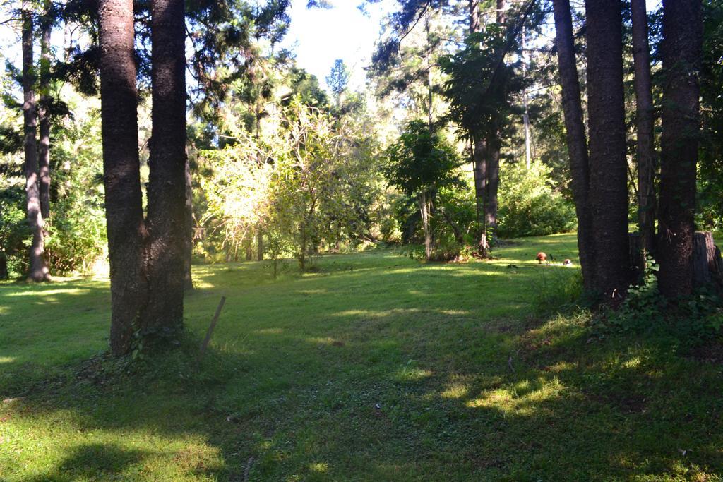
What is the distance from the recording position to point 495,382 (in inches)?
204

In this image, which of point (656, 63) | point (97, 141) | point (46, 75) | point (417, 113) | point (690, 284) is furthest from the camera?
point (417, 113)

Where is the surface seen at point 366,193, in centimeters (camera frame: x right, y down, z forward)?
(17, -158, 1725)

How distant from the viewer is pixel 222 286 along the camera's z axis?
50.2 ft

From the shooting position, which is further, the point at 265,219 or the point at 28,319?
the point at 265,219

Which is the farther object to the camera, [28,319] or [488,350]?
[28,319]

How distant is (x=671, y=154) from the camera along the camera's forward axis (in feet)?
18.1

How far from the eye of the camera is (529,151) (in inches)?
1769

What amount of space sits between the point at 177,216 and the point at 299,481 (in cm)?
363

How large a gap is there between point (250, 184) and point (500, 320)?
382 inches

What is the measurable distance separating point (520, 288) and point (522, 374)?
429 centimetres

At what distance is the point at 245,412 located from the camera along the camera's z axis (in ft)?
16.8

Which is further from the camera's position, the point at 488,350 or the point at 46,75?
the point at 46,75

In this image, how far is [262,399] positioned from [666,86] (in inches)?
211

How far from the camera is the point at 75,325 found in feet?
31.2

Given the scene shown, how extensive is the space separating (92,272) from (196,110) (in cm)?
1072

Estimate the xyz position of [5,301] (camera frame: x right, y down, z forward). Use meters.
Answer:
(-8.79, 1.50, 12.93)

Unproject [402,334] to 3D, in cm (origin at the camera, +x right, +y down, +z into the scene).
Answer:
(56, 127, 711)

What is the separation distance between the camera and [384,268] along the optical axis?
15.3 meters

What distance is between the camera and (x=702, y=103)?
18.6 feet

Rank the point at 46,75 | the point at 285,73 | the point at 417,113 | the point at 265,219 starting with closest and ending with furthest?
the point at 46,75, the point at 265,219, the point at 285,73, the point at 417,113

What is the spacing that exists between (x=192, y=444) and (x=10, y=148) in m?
19.5

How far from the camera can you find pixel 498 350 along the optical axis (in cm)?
586
